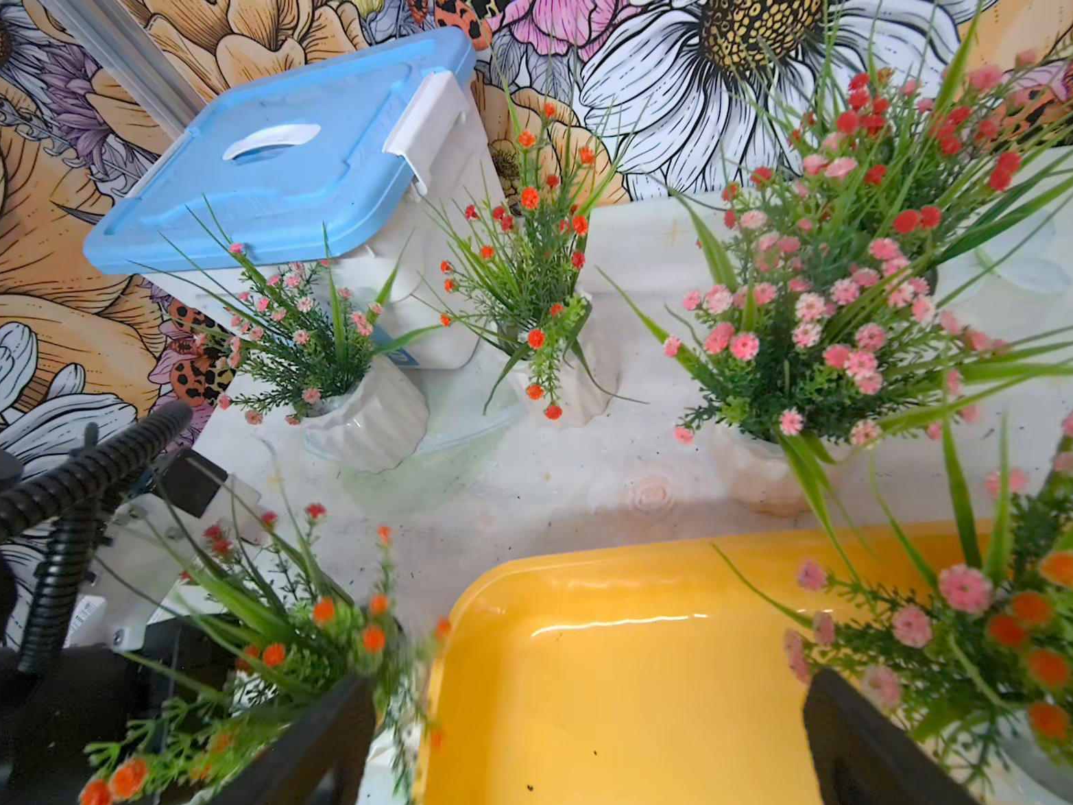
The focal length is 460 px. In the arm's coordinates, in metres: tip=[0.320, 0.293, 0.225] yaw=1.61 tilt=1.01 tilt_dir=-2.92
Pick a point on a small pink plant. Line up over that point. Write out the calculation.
Small pink plant: at (308, 341)
Going straight down, the gripper lands at: (691, 709)
Gap right in the image ≈ -0.226 m
Gap up in the image ≈ 0.206 m
Image right, in the arm's axes = (cos(yaw), sin(yaw)) = (cos(1.61), sin(1.61)) = (-0.039, 0.999)
Image up, in the arm's axes = (-sin(yaw), cos(yaw)) = (-0.999, -0.039)
Move = gap right × image right + gap up × image up = -0.226 × (-0.039, 0.999) + 0.206 × (-0.999, -0.039) = (-0.197, -0.234) m
Goal = tip + move = (0.320, 0.293) + (-0.197, -0.234) = (0.123, 0.059) m
Length of the move = √((-0.197)² + (-0.234)²) = 0.306 m
Lined up already (within 0.02 m)? 0.306 ≥ 0.02, so no
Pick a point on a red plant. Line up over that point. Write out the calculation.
Red plant: at (934, 142)
Going straight down, the gripper lands at: (691, 709)
Gap right in the image ≈ 0.150 m
Gap up in the image ≈ 0.213 m
Image right, in the arm's axes = (cos(yaw), sin(yaw)) = (cos(1.61), sin(1.61)) = (-0.039, 0.999)
Image up, in the arm's axes = (-sin(yaw), cos(yaw)) = (-0.999, -0.039)
Move = gap right × image right + gap up × image up = 0.150 × (-0.039, 0.999) + 0.213 × (-0.999, -0.039) = (-0.219, 0.142) m
Goal = tip + move = (0.320, 0.293) + (-0.219, 0.142) = (0.101, 0.435) m
Length of the move = √((-0.219)² + 0.142²) = 0.261 m
Lined up already (within 0.02 m)? 0.261 ≥ 0.02, so no
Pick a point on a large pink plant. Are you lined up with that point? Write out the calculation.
Large pink plant: at (814, 334)
Going straight down, the gripper lands at: (691, 709)
Gap right in the image ≈ 0.077 m
Gap up in the image ≈ 0.119 m
Image right, in the arm's axes = (cos(yaw), sin(yaw)) = (cos(1.61), sin(1.61)) = (-0.039, 0.999)
Image up, in the arm's axes = (-sin(yaw), cos(yaw)) = (-0.999, -0.039)
Move = gap right × image right + gap up × image up = 0.077 × (-0.039, 0.999) + 0.119 × (-0.999, -0.039) = (-0.122, 0.072) m
Goal = tip + move = (0.320, 0.293) + (-0.122, 0.072) = (0.198, 0.365) m
Length of the move = √((-0.122)² + 0.072²) = 0.142 m
Lined up (within 0.02 m)? 0.142 ≥ 0.02, so no
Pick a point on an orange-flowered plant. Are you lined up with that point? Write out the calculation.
Orange-flowered plant: at (535, 271)
Going straight down, the gripper lands at: (691, 709)
Gap right in the image ≈ -0.056 m
Gap up in the image ≈ 0.214 m
Image right, in the arm's axes = (cos(yaw), sin(yaw)) = (cos(1.61), sin(1.61)) = (-0.039, 0.999)
Image up, in the arm's axes = (-sin(yaw), cos(yaw)) = (-0.999, -0.039)
Move = gap right × image right + gap up × image up = -0.056 × (-0.039, 0.999) + 0.214 × (-0.999, -0.039) = (-0.212, -0.064) m
Goal = tip + move = (0.320, 0.293) + (-0.212, -0.064) = (0.108, 0.229) m
Length of the move = √((-0.212)² + (-0.064)²) = 0.221 m
Lined up (within 0.02 m)? 0.221 ≥ 0.02, so no
